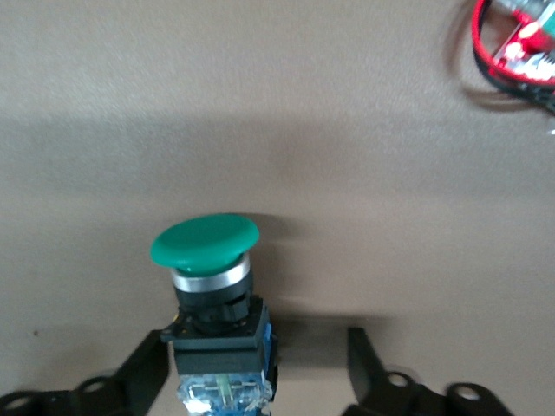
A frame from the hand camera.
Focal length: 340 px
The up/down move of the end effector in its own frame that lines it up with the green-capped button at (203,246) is 2.2 in up.
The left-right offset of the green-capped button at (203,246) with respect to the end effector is 0.6 in to the left.
